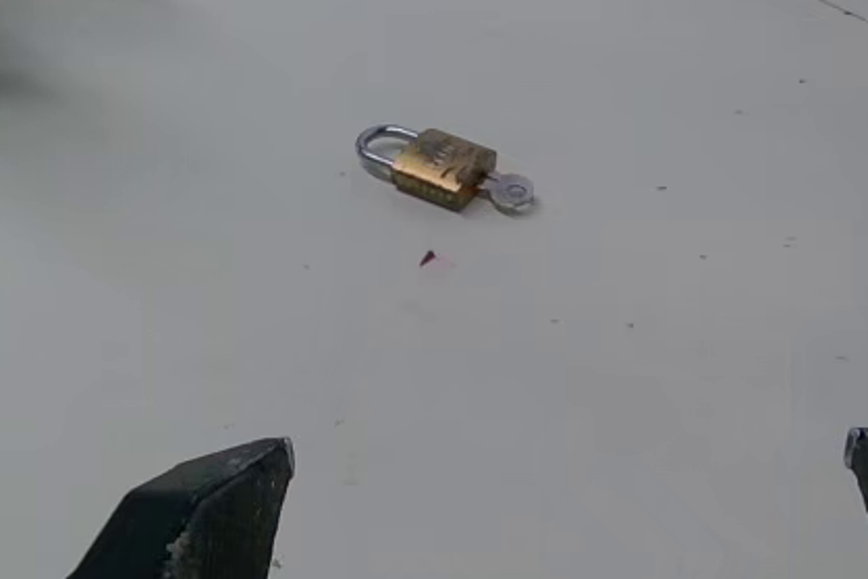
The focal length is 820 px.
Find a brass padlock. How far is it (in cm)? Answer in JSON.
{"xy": [443, 169], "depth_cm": 23.2}
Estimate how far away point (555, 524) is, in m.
0.168
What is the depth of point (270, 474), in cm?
9.6
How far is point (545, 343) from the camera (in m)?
0.205
